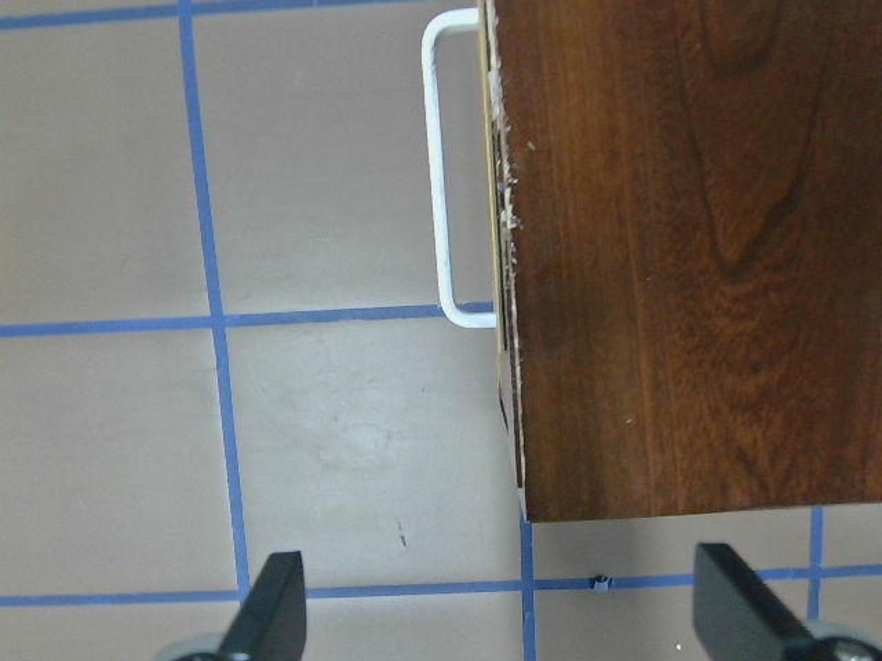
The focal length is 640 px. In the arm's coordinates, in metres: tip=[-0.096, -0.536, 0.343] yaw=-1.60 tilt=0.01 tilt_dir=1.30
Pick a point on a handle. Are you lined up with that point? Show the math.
Handle: pixel (455, 21)
Going straight down, the gripper lands at: (466, 354)
Gap right in the picture: about -0.004 m
Gap up in the picture: about 0.198 m
Picture right, in the arm's axes = (cos(yaw), sin(yaw)) = (cos(-1.60), sin(-1.60)) = (-0.029, -1.000)
Picture up, in the arm's axes = (-sin(yaw), cos(yaw)) = (1.000, -0.029)
Move = gap right * picture right + gap up * picture up = -0.004 * (-0.029, -1.000) + 0.198 * (1.000, -0.029) = (0.198, -0.002) m
Target = tip + move = (-0.096, -0.536) + (0.198, -0.002) = (0.102, -0.538) m
Length of the move = sqrt(0.198^2 + (-0.002)^2) = 0.198 m
Lined up (within 0.02 m)? 0.198 >= 0.02, so no
